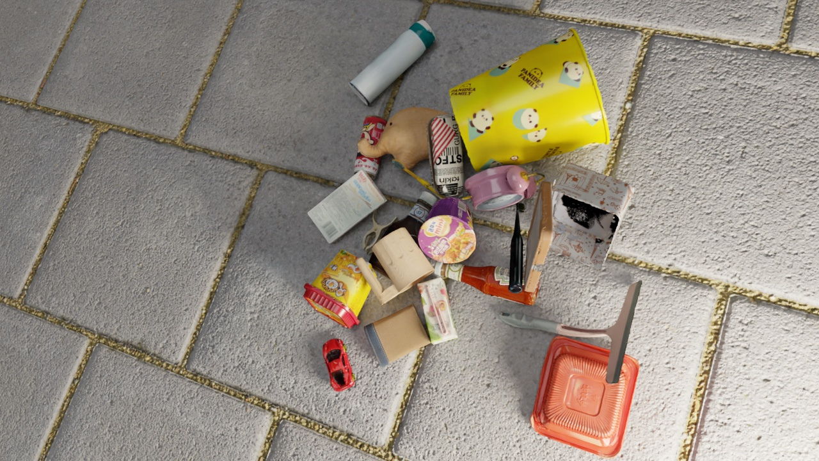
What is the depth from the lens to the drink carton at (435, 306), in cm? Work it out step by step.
Edge pixels: (430, 279), (444, 342)
Real span across the view ≈ 12.7 cm
Apparent span = √((444 - 430)² + (342 - 279)²) = 65 px
Focal length ≈ 590 px
Distance from the camera = focal length × real span / apparent span = 590 × 12.7 / 65 = 115.3 cm
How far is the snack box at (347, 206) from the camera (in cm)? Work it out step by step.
Edge pixels: (318, 228), (375, 184)
Real span across the view ≈ 15.6 cm
Apparent span = √((375 - 318)² + (228 - 184)²) = 72 px
Distance from the camera = focal length × real span / apparent span = 590 × 15.6 / 72 = 127.8 cm
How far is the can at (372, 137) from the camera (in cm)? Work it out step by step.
Edge pixels: (379, 116), (366, 172)
Real span across the view ≈ 12.7 cm
Apparent span = √((379 - 366)² + (172 - 116)²) = 57 px
Distance from the camera = focal length × real span / apparent span = 590 × 12.7 / 57 = 131.5 cm
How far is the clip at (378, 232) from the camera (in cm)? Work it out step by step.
Edge pixels: (395, 216), (366, 253)
Real span across the view ≈ 10.0 cm
Apparent span = √((395 - 366)² + (253 - 216)²) = 47 px
Distance from the camera = focal length × real span / apparent span = 590 × 10.0 / 47 = 125.5 cm
